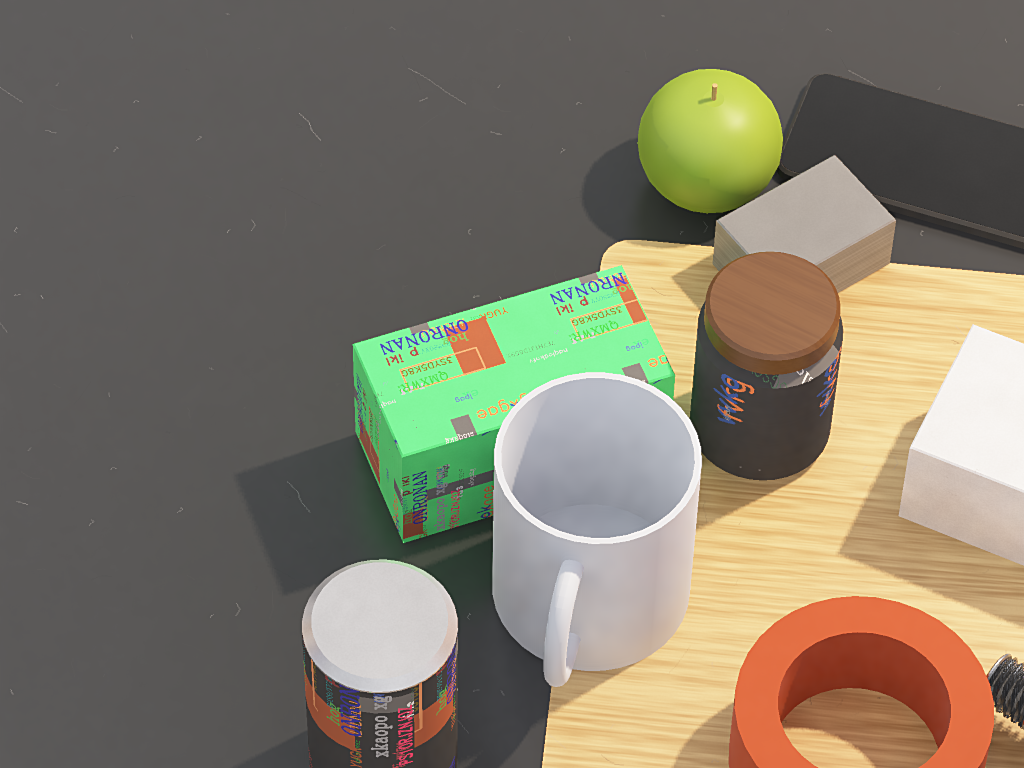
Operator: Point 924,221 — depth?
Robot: 2.00 m
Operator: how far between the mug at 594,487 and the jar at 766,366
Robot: 0.11 m
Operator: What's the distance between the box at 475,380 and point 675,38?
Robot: 0.29 m
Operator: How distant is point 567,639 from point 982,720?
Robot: 0.19 m
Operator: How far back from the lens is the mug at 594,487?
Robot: 1.88 m
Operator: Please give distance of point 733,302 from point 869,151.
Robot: 0.20 m
